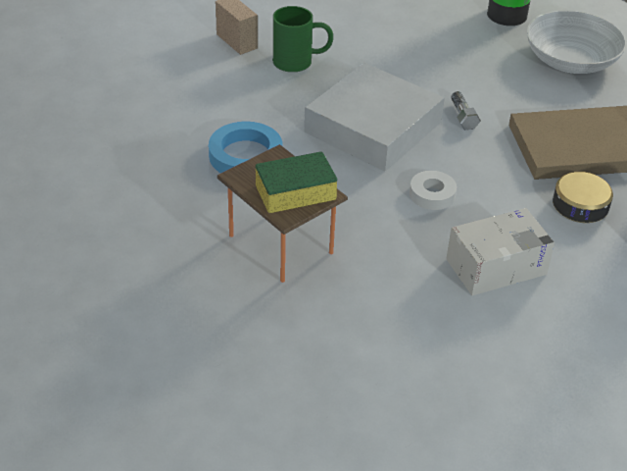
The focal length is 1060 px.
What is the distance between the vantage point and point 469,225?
1480 mm

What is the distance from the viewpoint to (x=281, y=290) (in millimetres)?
1463

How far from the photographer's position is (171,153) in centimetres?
167.6

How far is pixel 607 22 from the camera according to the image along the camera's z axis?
75.29 inches

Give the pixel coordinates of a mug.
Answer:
[296,38]

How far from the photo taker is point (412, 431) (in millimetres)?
1296

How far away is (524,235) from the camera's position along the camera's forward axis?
1.47 m

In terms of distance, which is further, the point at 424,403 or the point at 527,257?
the point at 527,257

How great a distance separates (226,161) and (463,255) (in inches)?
15.88

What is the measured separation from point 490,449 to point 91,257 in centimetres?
61.3

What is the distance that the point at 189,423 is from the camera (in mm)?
1295

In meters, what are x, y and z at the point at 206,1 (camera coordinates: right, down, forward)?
(-0.203, -0.442, 2.013)

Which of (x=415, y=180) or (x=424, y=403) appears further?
(x=415, y=180)

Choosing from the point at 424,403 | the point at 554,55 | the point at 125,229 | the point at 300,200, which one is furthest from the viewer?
the point at 554,55

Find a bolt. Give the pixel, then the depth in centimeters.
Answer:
(464,112), 172.7 centimeters

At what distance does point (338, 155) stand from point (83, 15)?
2.000ft

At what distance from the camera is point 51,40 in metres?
1.90

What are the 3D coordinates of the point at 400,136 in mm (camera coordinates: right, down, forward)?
(134, -152, 1647)

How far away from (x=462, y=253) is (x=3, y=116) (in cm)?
79.1
